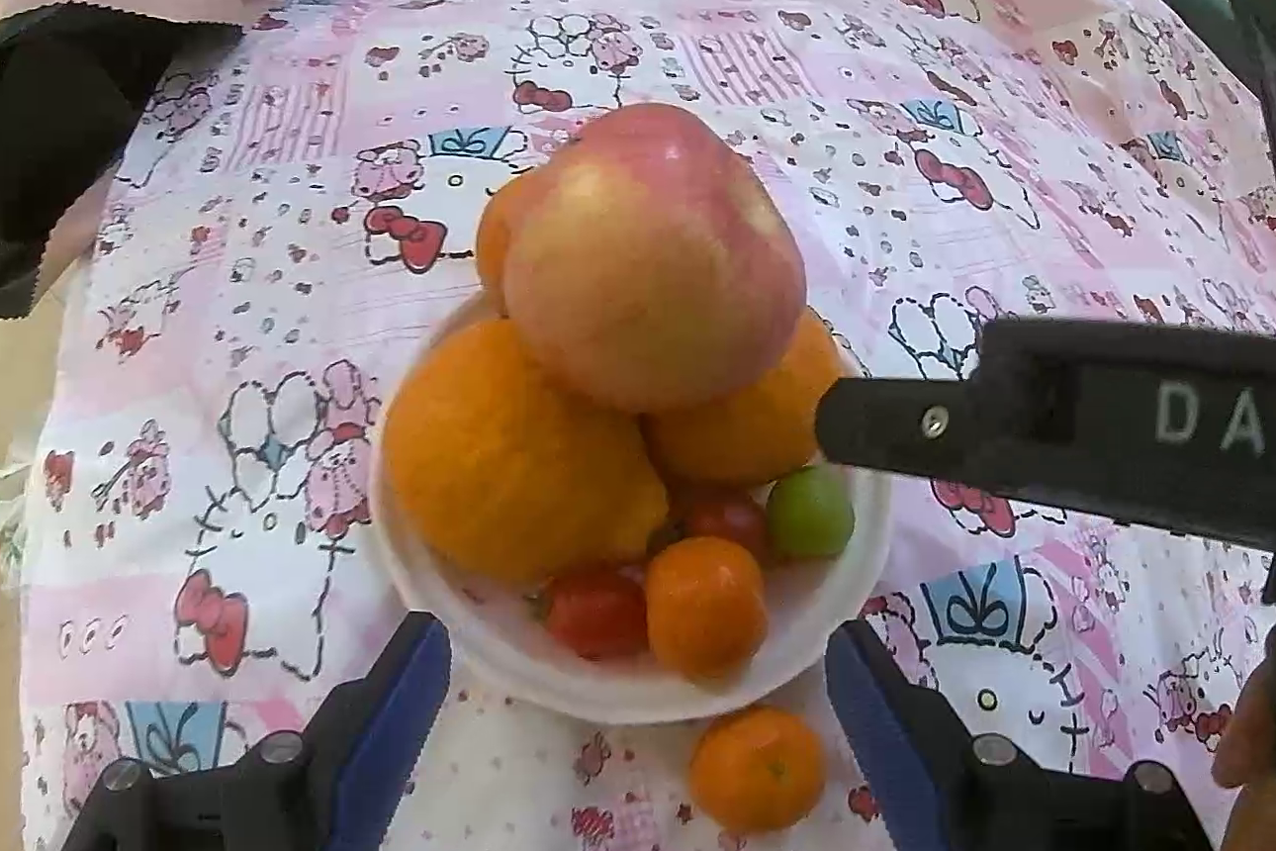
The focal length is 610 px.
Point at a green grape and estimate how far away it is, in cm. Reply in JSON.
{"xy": [810, 517], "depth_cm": 20.7}
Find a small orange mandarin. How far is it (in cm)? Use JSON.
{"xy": [756, 776], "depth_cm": 16.9}
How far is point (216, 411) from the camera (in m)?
0.234
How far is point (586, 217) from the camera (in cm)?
12.4
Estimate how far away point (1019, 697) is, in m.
0.202
